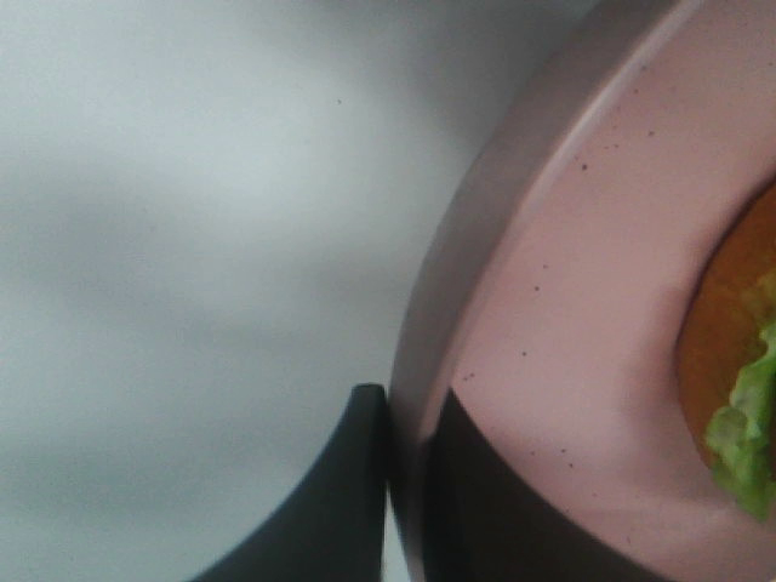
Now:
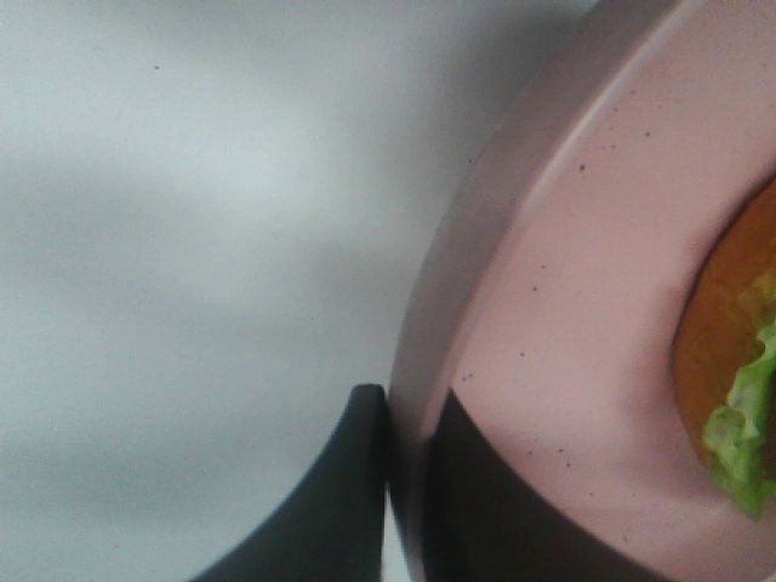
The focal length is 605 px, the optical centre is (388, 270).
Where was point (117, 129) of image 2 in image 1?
[308, 153]
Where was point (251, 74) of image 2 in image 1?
[412, 107]
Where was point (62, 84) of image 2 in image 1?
[272, 117]
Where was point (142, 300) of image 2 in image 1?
[312, 296]
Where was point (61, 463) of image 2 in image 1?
[235, 436]
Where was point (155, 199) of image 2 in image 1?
[330, 211]
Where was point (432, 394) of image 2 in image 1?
moved
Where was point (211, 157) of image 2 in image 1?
[376, 175]
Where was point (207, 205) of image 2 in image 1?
[369, 216]
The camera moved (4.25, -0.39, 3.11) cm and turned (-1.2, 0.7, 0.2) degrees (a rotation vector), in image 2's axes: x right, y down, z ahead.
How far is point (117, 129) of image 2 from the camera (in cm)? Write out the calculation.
In image 1: (308, 153)
Lens distortion: small
With the camera's turn undone = (308, 153) rotated by (1.2, -0.7, -0.2) degrees = (300, 140)
Shift in x = 300 − 117 = 183 px
Pixels from centre = 300 − 388 = -88 px
Depth = (focal length × move right − pixels from centre × move ahead) / shift = (605 × 4.25 − (-88) × 3.11) / 183 = (2571.25 − (-273.68)) / 183 = 2844.93 / 183 = 15.5 cm
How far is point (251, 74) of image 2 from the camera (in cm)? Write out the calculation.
In image 1: (412, 107)
Lens distortion: small
With the camera's turn undone = (412, 107) rotated by (1.2, -0.7, -0.2) degrees = (404, 93)
Shift in x = 404 − 251 = 153 px
Pixels from centre = 404 − 388 = 16 px
Depth = (focal length × move right − pixels from centre × move ahead) / shift = (605 × 4.25 − 16 × 3.11) / 153 = (2571.25 − 49.76) / 153 = 2521.49 / 153 = 16.5 cm
